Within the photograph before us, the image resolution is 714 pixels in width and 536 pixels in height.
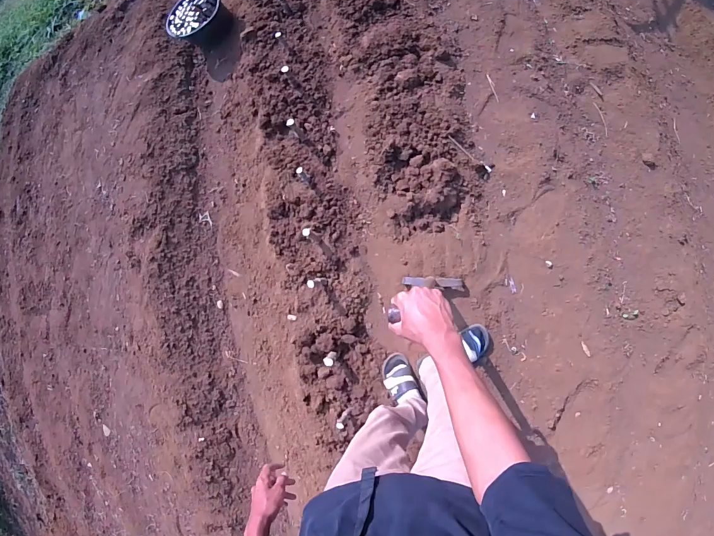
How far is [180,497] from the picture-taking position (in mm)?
1537

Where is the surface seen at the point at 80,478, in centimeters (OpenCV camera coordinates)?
(-184.4, 128.4, 175.6)

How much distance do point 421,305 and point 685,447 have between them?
1594mm

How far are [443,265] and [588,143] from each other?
75.6cm

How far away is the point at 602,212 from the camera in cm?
120.3

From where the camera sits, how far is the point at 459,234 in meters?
1.291

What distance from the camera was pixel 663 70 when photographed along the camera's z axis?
1.264 m

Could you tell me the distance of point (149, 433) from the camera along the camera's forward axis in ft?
5.138

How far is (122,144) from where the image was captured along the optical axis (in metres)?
1.615

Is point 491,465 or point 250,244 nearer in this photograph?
point 491,465

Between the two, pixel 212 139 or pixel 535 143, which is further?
pixel 212 139

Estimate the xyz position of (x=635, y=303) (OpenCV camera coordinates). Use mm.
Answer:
(1030, 105, 1165)

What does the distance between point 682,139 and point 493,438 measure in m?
1.767

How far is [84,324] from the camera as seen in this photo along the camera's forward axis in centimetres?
168.7

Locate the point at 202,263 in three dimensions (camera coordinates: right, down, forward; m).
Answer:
(-0.683, -0.034, 1.625)

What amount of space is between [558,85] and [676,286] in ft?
2.924

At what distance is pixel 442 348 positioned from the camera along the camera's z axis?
1.704ft

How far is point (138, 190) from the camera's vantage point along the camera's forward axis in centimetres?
153.8

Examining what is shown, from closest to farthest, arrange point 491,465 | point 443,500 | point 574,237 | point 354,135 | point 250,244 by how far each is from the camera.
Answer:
1. point 491,465
2. point 443,500
3. point 574,237
4. point 354,135
5. point 250,244

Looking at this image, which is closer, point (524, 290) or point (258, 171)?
point (524, 290)

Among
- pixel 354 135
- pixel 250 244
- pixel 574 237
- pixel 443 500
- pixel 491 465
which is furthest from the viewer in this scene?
pixel 250 244

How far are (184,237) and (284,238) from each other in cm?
54.1

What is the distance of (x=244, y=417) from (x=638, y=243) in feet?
5.908
